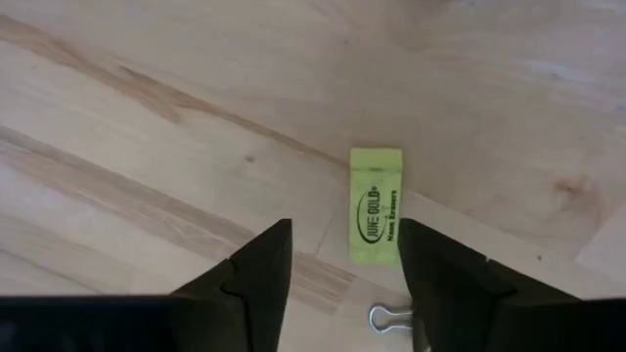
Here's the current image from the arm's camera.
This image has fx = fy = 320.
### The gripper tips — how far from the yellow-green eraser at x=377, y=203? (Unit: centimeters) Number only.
2.6

